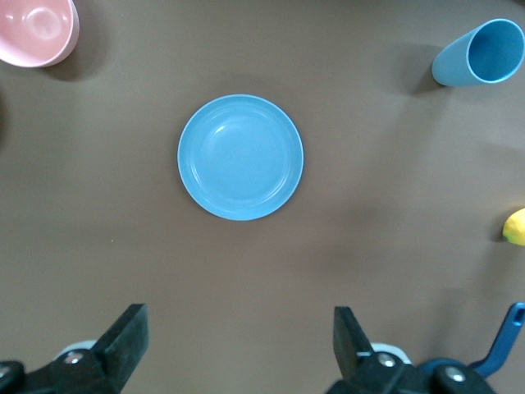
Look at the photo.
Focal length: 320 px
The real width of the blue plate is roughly 0.200 metres.
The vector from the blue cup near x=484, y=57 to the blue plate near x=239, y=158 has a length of 0.398 metres.
